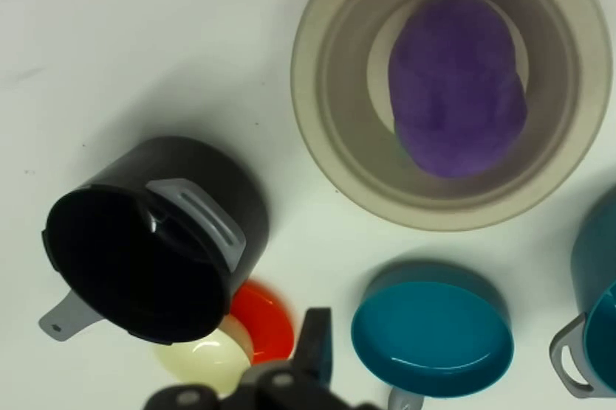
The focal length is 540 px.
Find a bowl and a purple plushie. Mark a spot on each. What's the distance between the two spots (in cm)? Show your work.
Bowl: pixel (351, 23), depth ≈ 27.0 cm
Purple plushie: pixel (456, 89), depth ≈ 24.7 cm
Offset in the image plane ≈ 6.3 cm
Depth offset = 27.0 − 24.7 = 2.3 cm
Distance = √(offset in the image plane² + depth offset²) = √(6.3² + 2.3²) = 6.7 cm
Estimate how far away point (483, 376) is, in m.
0.411
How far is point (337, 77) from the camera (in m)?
0.288
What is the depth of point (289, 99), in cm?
32.8
